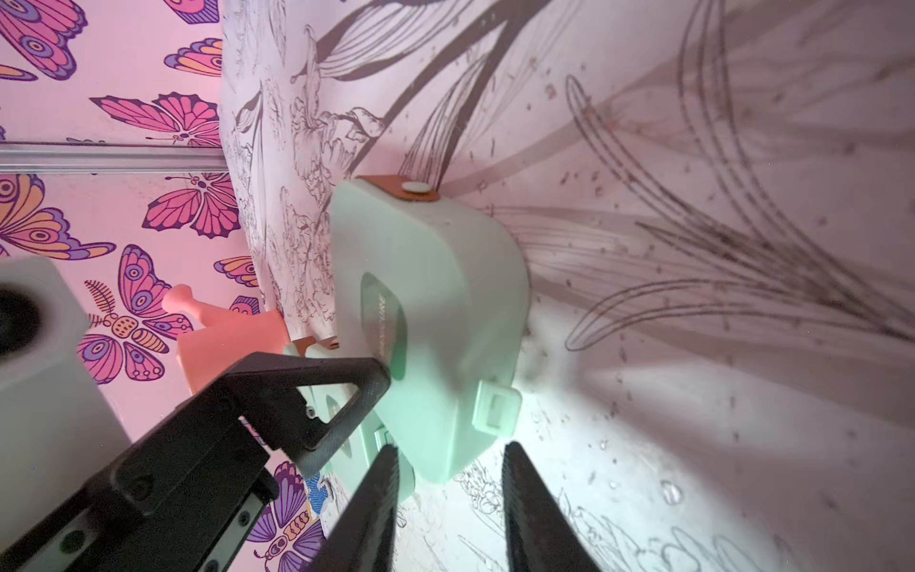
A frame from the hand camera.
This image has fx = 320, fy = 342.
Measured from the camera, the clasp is 10.8 cm away.
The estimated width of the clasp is 1.5 cm.
